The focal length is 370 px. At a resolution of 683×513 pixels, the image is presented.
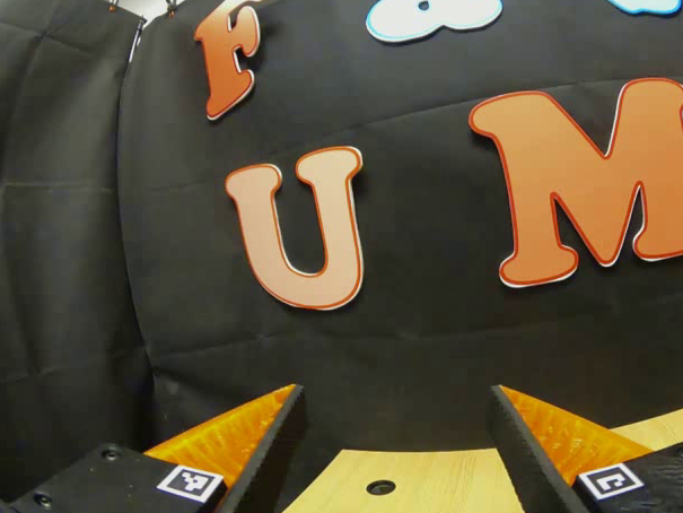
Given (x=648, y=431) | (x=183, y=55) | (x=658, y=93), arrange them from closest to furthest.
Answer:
(x=658, y=93) < (x=648, y=431) < (x=183, y=55)

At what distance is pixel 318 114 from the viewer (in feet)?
1.966

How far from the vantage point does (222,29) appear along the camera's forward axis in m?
0.666

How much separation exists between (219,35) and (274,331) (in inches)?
30.52

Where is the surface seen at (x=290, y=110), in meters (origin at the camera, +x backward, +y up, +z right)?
(-0.622, 0.307, -0.103)

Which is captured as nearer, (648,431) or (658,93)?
(658,93)

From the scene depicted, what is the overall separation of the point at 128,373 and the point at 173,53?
0.893 m

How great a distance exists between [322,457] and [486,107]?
0.925m

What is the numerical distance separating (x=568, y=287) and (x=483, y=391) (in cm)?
26.8

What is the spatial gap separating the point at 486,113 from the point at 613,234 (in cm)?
29.1

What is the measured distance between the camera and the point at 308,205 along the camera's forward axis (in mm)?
634

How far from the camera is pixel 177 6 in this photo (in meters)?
0.738

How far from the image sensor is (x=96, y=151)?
2.318 ft

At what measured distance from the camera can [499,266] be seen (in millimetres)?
518

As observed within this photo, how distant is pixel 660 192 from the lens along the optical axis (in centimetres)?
37.6

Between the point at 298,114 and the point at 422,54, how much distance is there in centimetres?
25.5

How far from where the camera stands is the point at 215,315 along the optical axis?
2.403 ft

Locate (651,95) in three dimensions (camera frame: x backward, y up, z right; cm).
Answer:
(-34.5, 28.0, 46.6)

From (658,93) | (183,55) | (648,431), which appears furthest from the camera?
(183,55)

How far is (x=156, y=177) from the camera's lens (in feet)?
2.463

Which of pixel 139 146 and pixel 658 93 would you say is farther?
pixel 139 146

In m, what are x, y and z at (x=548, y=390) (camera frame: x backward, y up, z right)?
(-0.537, -0.285, 0.363)

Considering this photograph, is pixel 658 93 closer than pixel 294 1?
Yes
